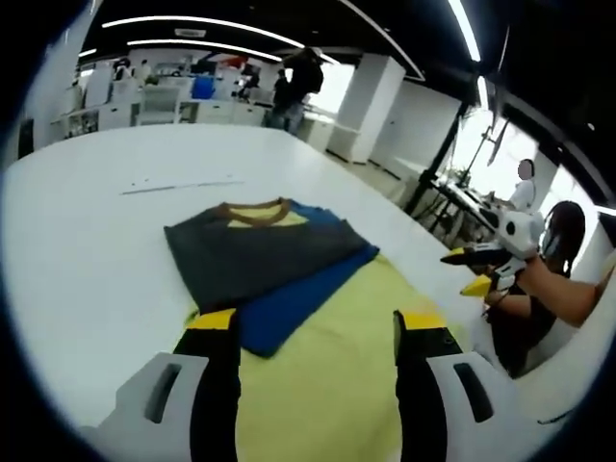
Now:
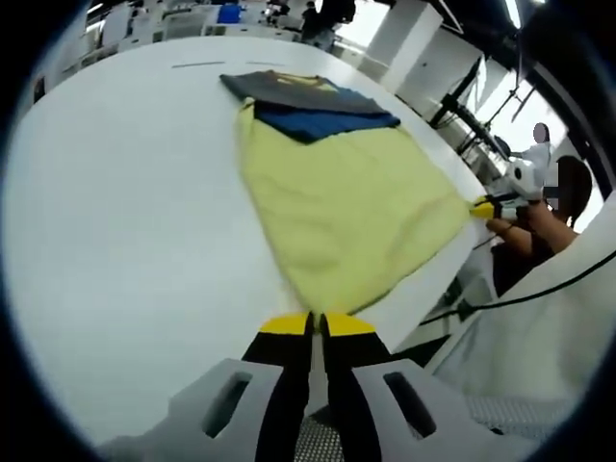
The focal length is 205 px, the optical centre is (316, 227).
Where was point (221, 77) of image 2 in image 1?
[166, 230]
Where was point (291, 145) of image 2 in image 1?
[248, 364]
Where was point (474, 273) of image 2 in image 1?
hidden
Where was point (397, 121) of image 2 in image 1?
[377, 250]
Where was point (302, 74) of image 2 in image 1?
[262, 199]
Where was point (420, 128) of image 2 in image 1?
[400, 232]
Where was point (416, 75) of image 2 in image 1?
[385, 135]
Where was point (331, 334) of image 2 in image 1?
on the gripper
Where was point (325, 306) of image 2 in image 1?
out of view
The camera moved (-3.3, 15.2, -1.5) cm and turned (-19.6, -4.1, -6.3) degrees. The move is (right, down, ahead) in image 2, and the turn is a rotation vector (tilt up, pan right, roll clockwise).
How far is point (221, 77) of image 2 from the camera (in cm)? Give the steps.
Same point in image 1: (166, 230)
Lens distortion: too large to triangulate
Estimated depth ≈ 24.2 cm
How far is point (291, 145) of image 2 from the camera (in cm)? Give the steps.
Same point in image 1: (248, 364)
Lens distortion: too large to triangulate
Estimated depth ≈ 20.4 cm
